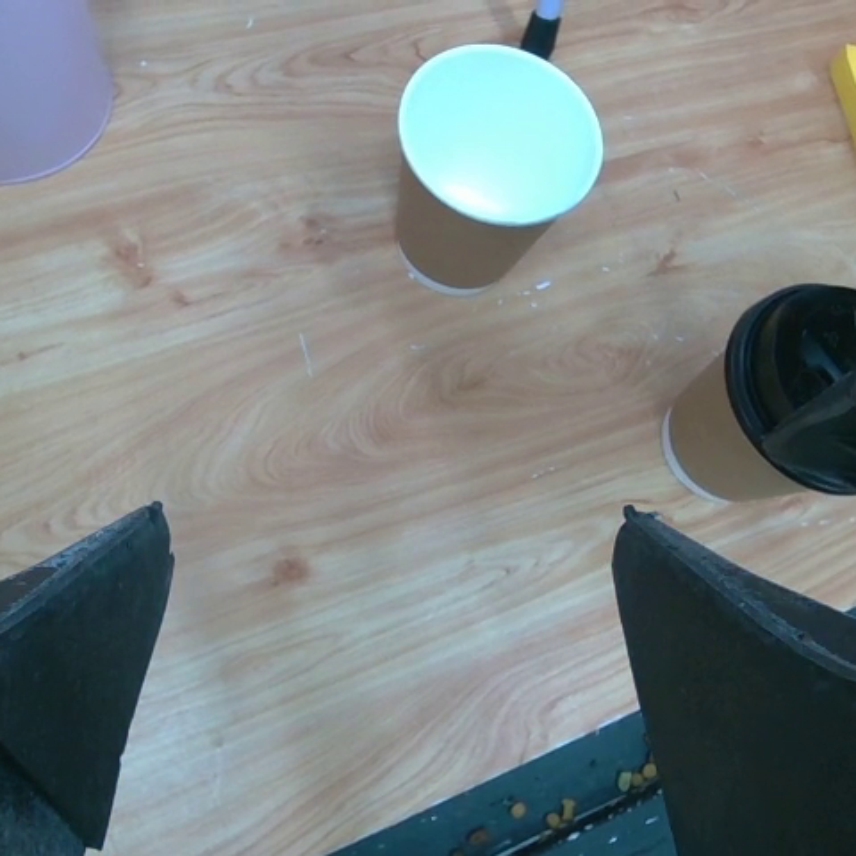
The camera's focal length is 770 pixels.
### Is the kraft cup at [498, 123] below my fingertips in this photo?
No.

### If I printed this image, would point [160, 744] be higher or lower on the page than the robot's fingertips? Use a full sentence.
Point [160, 744] is lower in the image.

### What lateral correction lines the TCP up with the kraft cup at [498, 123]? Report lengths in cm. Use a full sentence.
The left/right displacement of the kraft cup at [498, 123] relative to the tool tip is 4.2 centimetres to the right.

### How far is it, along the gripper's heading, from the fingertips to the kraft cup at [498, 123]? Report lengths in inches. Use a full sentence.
Measured along the approach axis, the fingertips are short of the kraft cup at [498, 123] by 8.9 inches.

